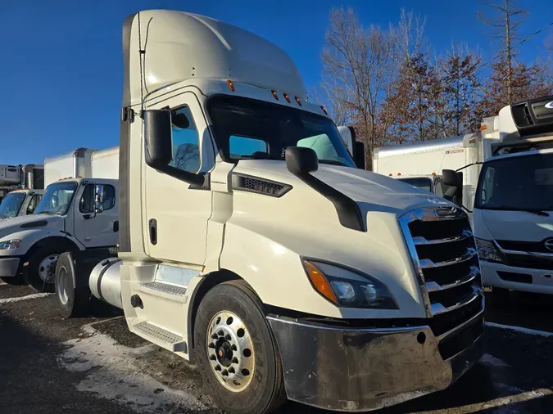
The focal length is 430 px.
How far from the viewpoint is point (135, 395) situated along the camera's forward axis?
3.77 m

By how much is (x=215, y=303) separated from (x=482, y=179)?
17.2 feet

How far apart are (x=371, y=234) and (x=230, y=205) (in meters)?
1.19

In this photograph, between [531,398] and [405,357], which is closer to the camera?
[405,357]

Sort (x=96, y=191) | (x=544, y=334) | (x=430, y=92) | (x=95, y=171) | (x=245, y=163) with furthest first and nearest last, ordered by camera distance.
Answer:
(x=430, y=92), (x=95, y=171), (x=96, y=191), (x=544, y=334), (x=245, y=163)

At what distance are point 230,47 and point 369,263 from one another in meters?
2.94

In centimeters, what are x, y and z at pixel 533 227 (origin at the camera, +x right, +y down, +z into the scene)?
(342, 27, 566)

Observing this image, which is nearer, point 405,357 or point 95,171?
point 405,357

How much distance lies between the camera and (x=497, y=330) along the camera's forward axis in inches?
210

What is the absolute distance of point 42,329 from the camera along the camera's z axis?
5.96m

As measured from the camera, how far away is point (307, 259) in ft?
9.01

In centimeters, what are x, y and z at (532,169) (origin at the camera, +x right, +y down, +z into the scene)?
(377, -55, 626)

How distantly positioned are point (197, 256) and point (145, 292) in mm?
1002

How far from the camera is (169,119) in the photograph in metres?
3.52

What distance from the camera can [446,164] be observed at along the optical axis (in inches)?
404

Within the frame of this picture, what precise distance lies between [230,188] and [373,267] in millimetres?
1323

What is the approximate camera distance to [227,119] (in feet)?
12.7

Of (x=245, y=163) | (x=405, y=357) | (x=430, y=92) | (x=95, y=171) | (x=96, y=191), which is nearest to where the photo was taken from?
(x=405, y=357)

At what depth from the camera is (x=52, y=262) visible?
8.30 m

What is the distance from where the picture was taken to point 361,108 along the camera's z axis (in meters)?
24.7

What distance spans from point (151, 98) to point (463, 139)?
7720 millimetres

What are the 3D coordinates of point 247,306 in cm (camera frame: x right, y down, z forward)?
(-21, 71, 304)

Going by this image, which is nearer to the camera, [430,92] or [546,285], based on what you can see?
[546,285]
